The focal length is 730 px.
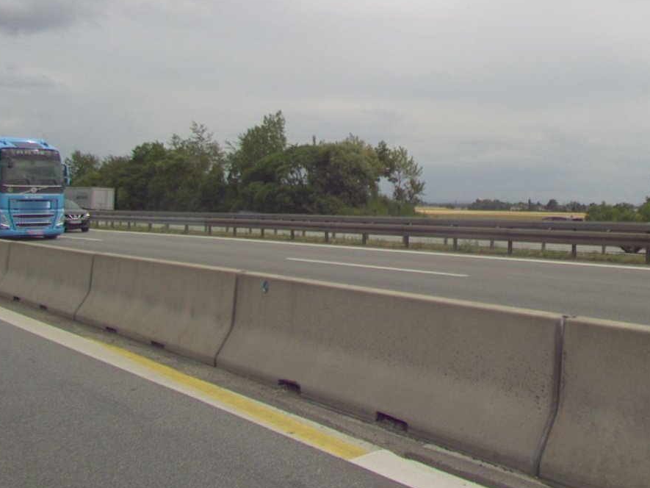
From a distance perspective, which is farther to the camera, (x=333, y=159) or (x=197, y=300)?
(x=333, y=159)

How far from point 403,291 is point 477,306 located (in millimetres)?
2230

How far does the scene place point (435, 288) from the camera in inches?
499

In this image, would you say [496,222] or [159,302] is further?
[496,222]

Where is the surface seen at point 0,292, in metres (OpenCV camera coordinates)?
(-4.94, 0.69, 11.82)

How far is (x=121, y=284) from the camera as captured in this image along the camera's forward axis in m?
8.73

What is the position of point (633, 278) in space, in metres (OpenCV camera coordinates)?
(6.07, 0.66, 13.98)

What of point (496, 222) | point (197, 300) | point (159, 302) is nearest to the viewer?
point (197, 300)

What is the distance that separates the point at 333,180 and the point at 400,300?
57.9m

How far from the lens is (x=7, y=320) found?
31.6ft

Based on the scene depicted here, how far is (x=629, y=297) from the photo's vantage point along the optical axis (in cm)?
1120

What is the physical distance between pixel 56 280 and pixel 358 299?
432 centimetres

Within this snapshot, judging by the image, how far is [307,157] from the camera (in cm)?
7140

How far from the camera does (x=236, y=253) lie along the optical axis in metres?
22.3

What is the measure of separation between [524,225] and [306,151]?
57471 millimetres

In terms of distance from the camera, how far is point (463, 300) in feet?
36.9

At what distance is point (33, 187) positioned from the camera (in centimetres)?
3013

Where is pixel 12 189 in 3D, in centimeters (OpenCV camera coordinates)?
(-1207, -209, 2963)

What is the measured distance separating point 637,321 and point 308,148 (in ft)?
223

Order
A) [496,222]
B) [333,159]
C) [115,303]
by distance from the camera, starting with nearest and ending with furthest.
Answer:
[115,303]
[496,222]
[333,159]

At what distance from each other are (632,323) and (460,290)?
375cm

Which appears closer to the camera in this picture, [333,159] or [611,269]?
[611,269]

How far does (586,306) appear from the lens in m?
10.2
